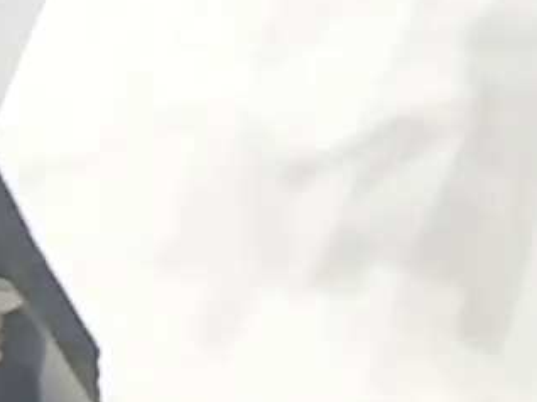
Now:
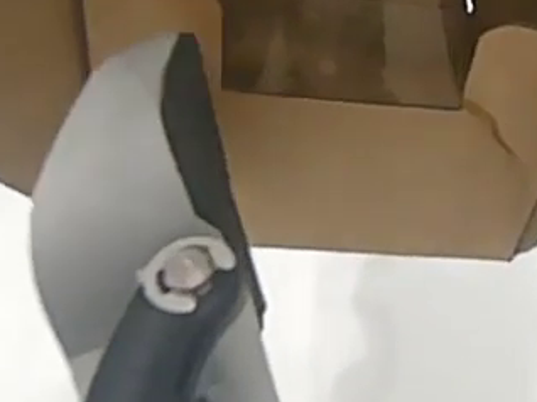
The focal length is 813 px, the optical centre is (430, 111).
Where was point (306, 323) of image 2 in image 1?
[471, 146]
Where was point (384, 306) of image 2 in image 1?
out of view
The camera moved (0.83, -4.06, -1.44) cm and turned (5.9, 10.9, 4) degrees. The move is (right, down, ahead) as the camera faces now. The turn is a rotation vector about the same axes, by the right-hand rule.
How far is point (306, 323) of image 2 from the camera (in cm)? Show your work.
Same point in image 1: (471, 146)
Lens distortion: small
Without the rotation = (471, 146) rotated by (-5.9, -10.9, -4) degrees = (321, 234)
Shift in y = 234 - 323 = -89 px
Pixels from centre = 234 - 111 = 123 px
Depth = (focal length * move down - pixels from centre * move ahead) / shift = (813 * (-4.06) - 123 * (-1.44)) / (-89) = (-3300.78 - (-177.12)) / (-89) = -3123.66 / (-89) = 35.1 cm
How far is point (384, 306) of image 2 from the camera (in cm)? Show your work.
Same point in image 1: out of view, so can't triangulate
Depth by eye: about 35.1 cm
